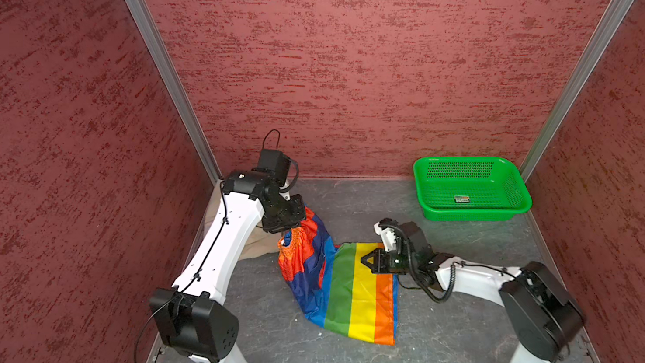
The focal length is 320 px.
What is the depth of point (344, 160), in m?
1.207
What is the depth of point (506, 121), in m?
1.075
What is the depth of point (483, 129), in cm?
110.2
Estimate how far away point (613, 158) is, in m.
0.834
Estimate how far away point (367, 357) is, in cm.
82.6
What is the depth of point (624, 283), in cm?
79.4
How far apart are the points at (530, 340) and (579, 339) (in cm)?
53.9
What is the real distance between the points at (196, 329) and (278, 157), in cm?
34.0
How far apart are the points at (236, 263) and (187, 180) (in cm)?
68.5
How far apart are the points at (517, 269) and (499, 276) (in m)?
0.032
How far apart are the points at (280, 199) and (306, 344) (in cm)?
43.0
